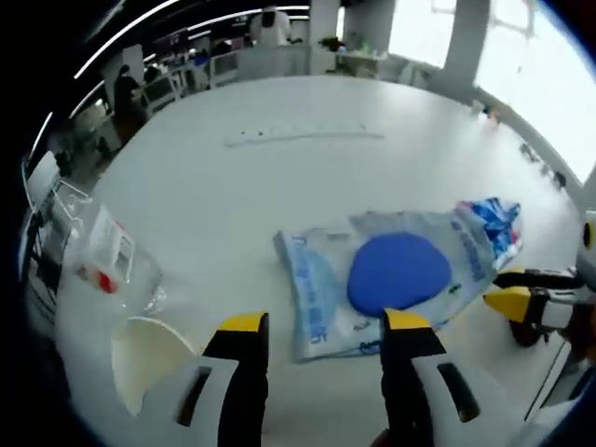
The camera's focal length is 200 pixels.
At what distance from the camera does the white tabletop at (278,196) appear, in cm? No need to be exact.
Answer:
Looks like 23 centimeters.
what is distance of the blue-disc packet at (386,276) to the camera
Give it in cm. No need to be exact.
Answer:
It's roughly 16 centimeters from the lens.
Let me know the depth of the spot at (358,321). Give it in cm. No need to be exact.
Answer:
Estimated at 14 centimeters.
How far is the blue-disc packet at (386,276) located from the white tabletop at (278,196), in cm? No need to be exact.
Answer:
Roughly 15 centimeters in a straight line.
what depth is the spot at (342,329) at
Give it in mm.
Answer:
Around 140 millimeters.
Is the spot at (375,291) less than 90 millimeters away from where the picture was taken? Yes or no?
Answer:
No
